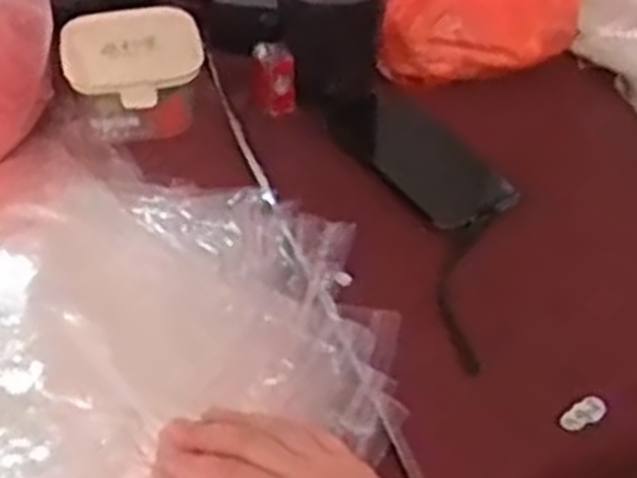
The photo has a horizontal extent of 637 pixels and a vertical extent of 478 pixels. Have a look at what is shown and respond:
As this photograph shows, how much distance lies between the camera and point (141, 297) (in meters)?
0.634

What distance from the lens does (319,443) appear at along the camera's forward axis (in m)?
0.556

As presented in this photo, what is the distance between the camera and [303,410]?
595 mm

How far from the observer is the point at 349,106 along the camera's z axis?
89.4 cm

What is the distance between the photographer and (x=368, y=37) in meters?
0.841

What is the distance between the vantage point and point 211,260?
25.66 inches

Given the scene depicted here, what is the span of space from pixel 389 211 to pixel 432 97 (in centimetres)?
13.9

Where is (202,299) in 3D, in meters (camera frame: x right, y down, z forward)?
(-0.074, 0.038, 0.632)

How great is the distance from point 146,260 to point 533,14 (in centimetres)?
46.0

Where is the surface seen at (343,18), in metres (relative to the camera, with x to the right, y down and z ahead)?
(0.021, -0.182, 0.813)

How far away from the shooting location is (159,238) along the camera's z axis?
0.673 metres

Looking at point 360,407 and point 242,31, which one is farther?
point 242,31

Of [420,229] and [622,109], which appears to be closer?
[420,229]

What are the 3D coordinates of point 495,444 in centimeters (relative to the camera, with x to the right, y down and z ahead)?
(14.3, 16.6, 83.1)

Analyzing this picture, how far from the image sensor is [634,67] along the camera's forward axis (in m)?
0.896

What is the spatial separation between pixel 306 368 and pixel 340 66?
33.7cm

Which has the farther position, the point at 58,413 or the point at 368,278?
the point at 368,278

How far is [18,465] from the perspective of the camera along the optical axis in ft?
1.727

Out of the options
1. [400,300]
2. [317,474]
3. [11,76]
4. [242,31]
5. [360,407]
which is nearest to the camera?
[317,474]

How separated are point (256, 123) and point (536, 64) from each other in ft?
0.878

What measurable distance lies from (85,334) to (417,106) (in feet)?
1.232

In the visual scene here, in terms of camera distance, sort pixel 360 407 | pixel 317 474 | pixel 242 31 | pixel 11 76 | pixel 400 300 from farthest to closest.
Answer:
pixel 242 31
pixel 400 300
pixel 11 76
pixel 360 407
pixel 317 474

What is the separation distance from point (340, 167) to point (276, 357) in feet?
0.789
